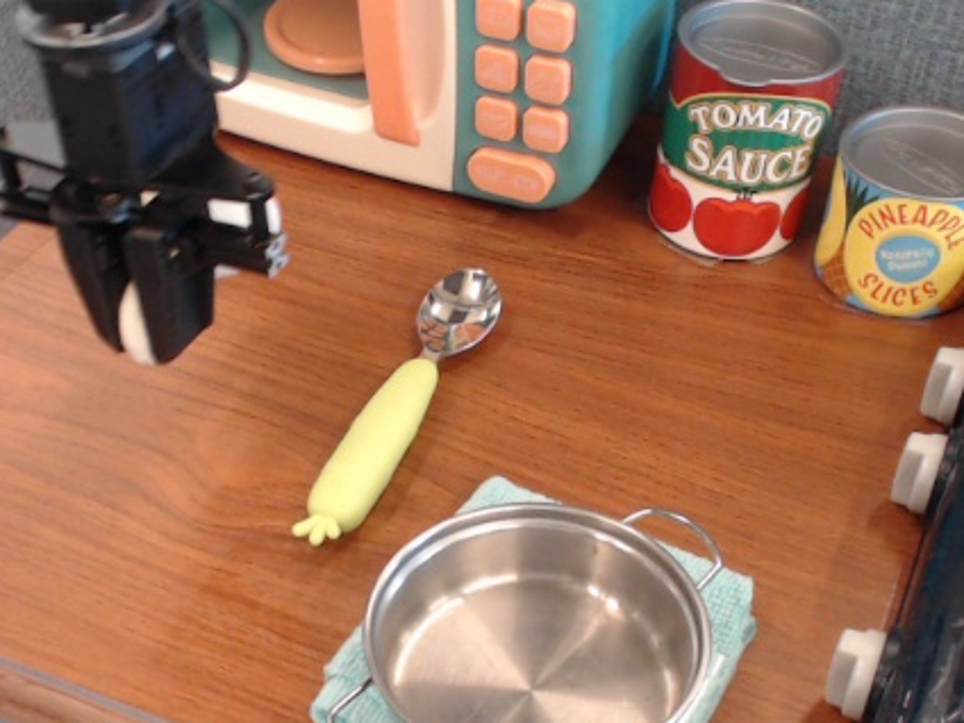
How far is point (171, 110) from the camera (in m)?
0.416
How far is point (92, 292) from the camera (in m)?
0.446
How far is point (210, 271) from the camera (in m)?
0.452
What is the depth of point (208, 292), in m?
0.458
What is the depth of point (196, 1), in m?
0.415
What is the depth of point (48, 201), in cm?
44.2
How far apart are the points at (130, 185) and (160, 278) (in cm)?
3.0
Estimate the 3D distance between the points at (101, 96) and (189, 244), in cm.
5.1
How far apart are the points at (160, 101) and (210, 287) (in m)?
0.067
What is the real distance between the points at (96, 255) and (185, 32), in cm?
7.4
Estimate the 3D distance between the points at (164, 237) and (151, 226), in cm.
0.7
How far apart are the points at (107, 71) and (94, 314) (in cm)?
9.0
